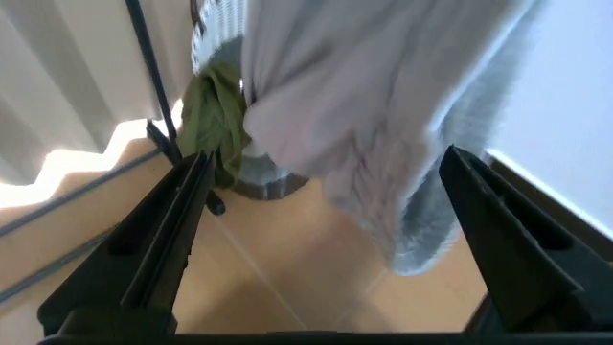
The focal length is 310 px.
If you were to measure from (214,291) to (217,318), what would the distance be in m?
0.064

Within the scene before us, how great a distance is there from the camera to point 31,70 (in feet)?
2.217

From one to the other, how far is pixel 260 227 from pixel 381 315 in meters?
0.396

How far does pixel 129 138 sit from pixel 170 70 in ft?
0.840

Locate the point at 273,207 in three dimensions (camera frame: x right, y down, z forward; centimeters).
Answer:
(-9.7, 10.5, 93.0)

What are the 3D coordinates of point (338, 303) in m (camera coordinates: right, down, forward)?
(0.082, 0.337, 0.803)

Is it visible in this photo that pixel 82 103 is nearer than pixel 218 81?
No

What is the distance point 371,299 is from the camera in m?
0.823

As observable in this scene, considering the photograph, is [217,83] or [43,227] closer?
[217,83]

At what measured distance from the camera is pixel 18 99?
71.5 centimetres

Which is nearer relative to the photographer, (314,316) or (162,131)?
(314,316)

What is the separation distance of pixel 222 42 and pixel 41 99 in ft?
1.475

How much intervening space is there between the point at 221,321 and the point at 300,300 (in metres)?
0.194

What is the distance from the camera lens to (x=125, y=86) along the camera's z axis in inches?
34.82

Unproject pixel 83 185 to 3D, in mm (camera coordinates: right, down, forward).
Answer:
(-630, 39, 880)

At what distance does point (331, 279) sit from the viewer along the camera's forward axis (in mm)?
834

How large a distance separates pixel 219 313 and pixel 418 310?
0.506 metres

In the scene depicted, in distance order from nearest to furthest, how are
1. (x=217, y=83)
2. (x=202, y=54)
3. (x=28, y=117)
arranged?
(x=217, y=83), (x=202, y=54), (x=28, y=117)

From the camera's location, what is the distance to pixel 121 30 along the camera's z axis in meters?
0.762

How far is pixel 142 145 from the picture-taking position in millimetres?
989

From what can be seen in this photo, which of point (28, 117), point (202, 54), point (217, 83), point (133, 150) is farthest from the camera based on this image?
point (133, 150)

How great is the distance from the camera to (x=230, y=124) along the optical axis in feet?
1.620

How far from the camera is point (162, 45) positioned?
0.869m
